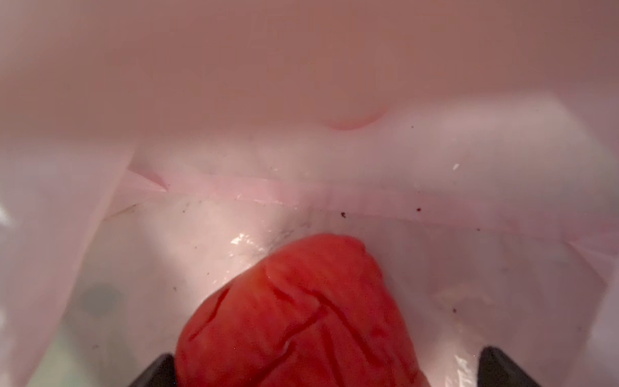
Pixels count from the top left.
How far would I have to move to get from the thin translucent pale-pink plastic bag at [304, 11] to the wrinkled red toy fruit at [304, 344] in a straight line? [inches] 4.7
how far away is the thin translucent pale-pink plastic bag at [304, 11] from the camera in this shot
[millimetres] 140
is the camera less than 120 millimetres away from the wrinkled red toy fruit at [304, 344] Yep
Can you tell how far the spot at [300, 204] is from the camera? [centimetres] 14.1
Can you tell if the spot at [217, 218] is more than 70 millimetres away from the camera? Yep
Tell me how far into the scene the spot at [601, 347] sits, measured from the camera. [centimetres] 11.0
